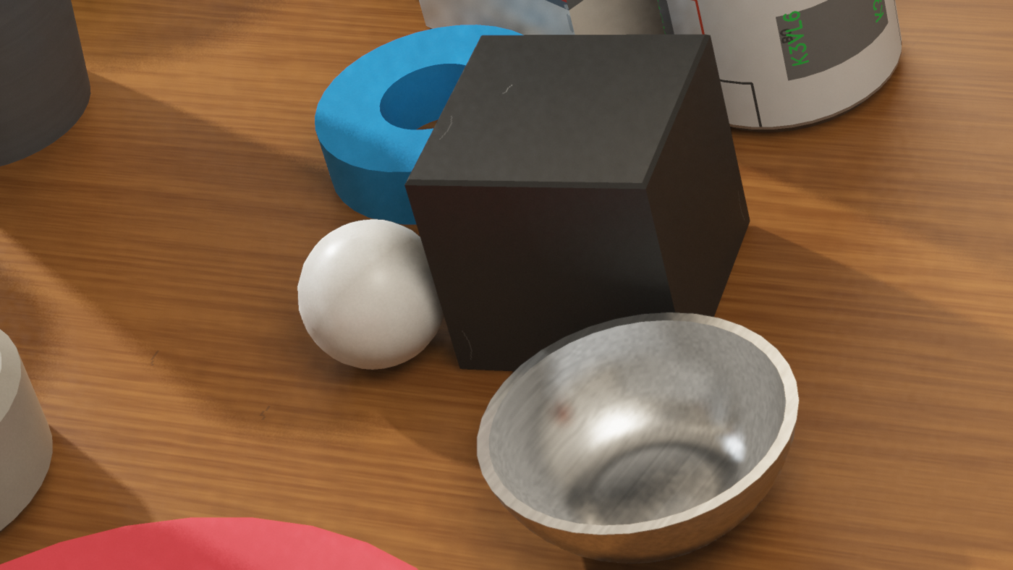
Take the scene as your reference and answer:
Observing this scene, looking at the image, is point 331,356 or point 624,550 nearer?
point 624,550

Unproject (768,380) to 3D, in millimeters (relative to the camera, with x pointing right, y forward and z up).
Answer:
(64, 734, -23)

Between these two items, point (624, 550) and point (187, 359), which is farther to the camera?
point (187, 359)

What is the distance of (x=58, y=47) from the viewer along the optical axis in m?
0.916

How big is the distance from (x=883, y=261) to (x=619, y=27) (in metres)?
0.126

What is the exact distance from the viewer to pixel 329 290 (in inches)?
30.82

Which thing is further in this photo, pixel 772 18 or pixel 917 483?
pixel 772 18

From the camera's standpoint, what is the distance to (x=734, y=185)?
2.640 ft

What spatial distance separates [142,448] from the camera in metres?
0.803

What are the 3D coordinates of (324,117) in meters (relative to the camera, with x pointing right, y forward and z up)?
(-0.053, 0.871, 0.049)

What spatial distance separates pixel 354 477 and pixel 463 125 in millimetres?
95

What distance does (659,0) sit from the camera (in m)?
0.846

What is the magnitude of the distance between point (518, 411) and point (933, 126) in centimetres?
16.5

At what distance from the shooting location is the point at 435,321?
79.3 centimetres

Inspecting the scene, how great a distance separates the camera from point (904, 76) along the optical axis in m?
0.858

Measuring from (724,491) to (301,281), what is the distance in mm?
133

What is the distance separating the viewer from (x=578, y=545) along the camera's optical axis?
0.704 metres
